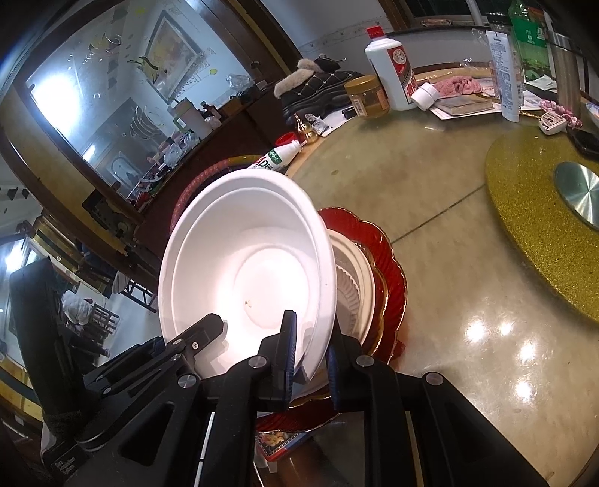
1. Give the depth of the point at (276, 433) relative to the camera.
roughly 16.4 centimetres
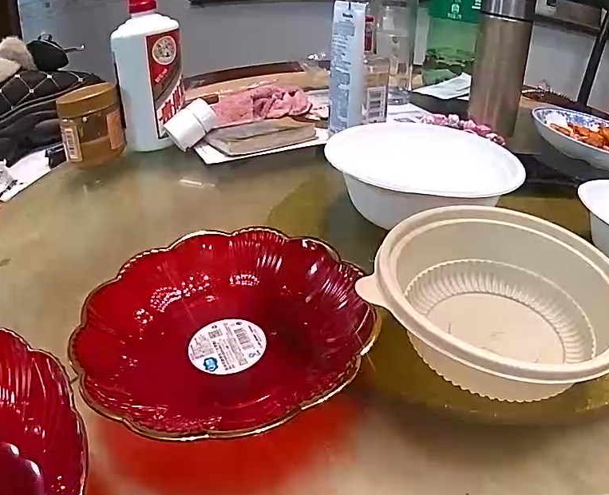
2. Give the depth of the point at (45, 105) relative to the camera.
roughly 62.5 centimetres
